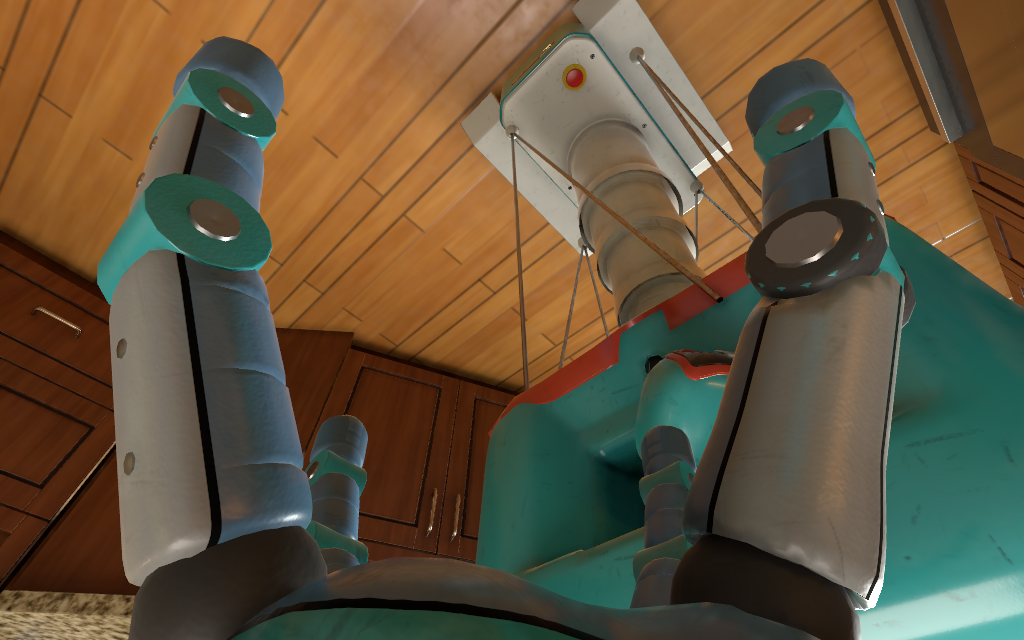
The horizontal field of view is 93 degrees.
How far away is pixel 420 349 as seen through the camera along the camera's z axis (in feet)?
5.608

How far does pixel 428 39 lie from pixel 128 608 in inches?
52.48

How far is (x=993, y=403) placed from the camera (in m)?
0.220

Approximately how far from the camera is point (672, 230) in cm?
67.7

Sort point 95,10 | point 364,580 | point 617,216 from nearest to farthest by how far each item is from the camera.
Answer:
point 364,580 < point 617,216 < point 95,10

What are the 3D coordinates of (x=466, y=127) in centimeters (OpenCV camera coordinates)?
(-10.7, -45.4, 114.3)

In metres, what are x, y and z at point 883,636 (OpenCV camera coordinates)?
(0.161, 0.137, 0.211)

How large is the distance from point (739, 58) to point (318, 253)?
124.0cm

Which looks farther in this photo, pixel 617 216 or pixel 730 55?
pixel 730 55

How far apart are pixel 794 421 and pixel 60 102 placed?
1736 mm

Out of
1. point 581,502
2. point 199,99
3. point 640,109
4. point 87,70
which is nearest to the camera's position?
point 199,99

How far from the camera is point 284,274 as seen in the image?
1.523 metres

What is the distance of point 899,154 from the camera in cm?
126.6

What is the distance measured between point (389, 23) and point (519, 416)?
102.2cm

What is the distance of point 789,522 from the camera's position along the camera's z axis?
0.139ft

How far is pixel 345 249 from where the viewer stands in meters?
1.464

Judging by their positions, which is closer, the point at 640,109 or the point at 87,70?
the point at 640,109

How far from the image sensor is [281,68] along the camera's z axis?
1160mm

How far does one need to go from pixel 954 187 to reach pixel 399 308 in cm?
163.1

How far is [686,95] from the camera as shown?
3.492 ft

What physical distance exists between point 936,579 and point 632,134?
88.6 centimetres

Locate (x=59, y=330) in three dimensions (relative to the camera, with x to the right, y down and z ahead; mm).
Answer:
(-1252, 29, 1341)

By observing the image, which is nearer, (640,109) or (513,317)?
(640,109)
